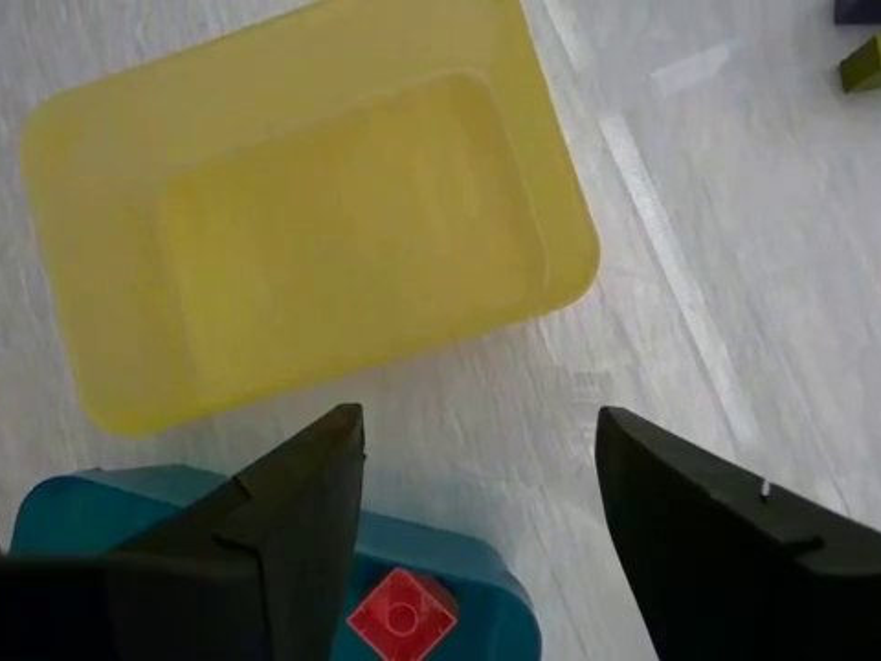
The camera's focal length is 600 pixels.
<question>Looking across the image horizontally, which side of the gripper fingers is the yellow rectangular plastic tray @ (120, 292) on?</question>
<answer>left</answer>
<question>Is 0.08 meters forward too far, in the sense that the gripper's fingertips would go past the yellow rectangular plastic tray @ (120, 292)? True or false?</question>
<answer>False.</answer>
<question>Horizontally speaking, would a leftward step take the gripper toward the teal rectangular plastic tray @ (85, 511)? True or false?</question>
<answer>True.</answer>
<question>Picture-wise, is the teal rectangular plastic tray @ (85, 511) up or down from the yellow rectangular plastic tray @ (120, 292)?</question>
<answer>down</answer>
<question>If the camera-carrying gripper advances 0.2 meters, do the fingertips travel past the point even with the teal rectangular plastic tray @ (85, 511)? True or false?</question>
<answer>True.</answer>
